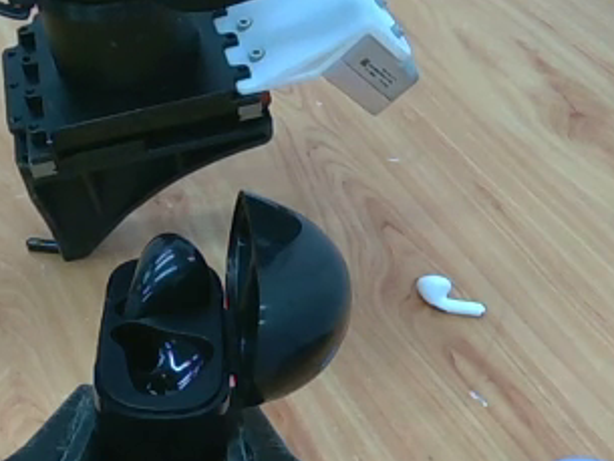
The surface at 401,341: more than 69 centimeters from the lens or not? no
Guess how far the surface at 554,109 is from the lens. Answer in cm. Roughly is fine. 53 centimeters
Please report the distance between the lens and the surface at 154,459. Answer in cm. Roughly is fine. 11 centimeters
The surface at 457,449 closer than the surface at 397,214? yes
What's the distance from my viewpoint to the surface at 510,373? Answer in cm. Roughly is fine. 36 centimeters
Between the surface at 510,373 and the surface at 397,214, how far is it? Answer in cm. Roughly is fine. 11 centimeters
